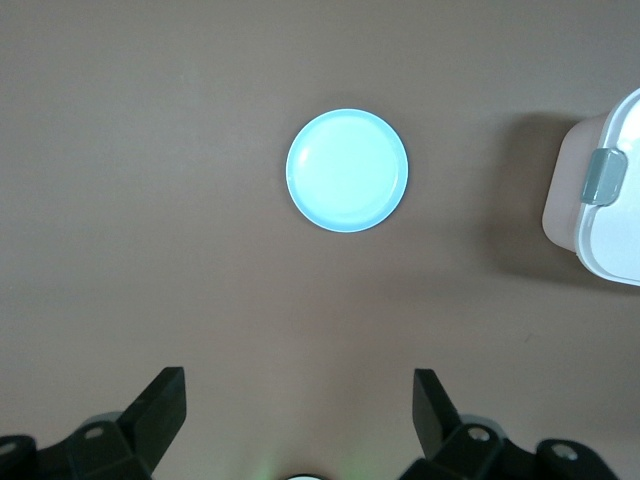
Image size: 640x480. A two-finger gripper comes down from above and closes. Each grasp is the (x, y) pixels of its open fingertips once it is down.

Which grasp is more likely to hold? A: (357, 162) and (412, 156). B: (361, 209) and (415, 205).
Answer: A

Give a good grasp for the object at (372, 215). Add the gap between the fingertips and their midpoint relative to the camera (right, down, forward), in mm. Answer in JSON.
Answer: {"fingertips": [[356, 170], [409, 152]], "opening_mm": 85, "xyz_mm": [92, -128, 601]}

